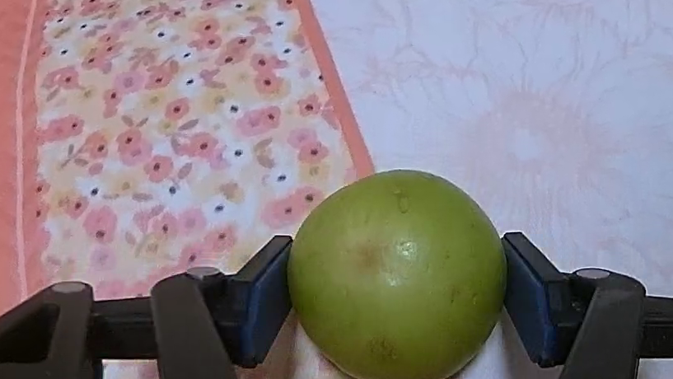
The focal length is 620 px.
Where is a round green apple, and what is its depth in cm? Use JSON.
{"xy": [395, 265], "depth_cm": 12.1}
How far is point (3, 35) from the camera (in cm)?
21.8
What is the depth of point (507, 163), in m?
0.195
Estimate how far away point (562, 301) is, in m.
0.110
